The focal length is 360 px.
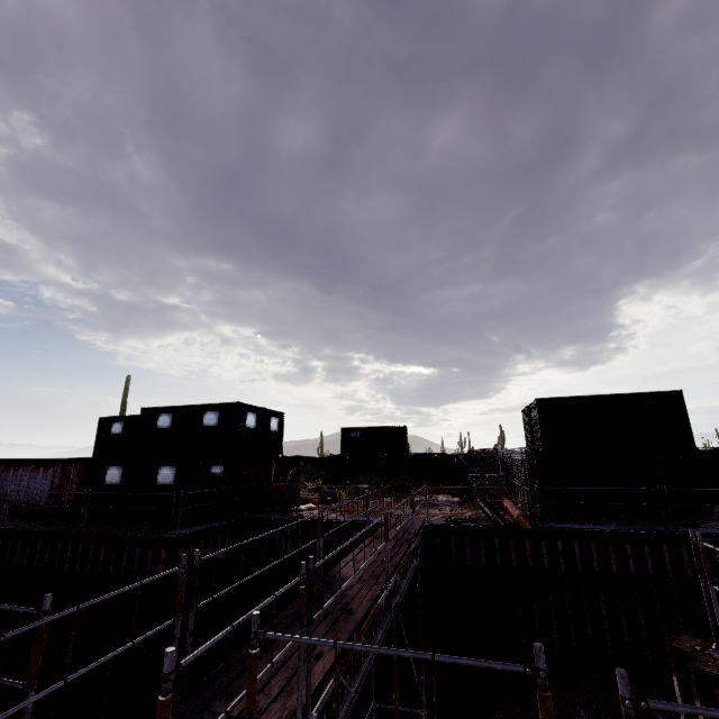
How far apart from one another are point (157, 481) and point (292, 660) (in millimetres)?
13411

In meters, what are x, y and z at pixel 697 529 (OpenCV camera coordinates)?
(11.11, 5.60, 11.84)

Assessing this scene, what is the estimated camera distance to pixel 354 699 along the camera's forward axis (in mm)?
4812

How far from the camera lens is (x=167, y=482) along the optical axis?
49.7ft

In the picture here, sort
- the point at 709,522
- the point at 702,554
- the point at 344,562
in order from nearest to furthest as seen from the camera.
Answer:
the point at 702,554
the point at 344,562
the point at 709,522

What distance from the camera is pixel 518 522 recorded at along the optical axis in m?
13.2

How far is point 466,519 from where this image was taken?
14039 millimetres

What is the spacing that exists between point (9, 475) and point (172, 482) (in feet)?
31.9

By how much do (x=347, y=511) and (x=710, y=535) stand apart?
12.5 metres

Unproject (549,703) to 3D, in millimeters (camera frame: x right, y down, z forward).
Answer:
(1023, 1849, 1931)

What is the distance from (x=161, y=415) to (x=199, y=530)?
853 cm

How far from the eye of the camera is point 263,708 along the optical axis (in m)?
3.60

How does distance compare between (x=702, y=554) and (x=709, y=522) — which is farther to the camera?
(x=709, y=522)

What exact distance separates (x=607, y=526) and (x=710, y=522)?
3.85 meters

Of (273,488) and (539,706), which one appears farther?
(273,488)

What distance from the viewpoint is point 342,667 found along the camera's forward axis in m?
4.43

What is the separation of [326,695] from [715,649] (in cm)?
500

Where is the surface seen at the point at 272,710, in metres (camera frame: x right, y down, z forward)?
(-0.87, 3.52, 3.60)

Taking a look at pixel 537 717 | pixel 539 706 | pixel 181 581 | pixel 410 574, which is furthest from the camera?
pixel 537 717

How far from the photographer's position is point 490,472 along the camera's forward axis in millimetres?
32406

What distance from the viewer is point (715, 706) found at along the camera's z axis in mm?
4086

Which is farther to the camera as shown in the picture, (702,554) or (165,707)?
(702,554)

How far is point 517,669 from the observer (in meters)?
2.01
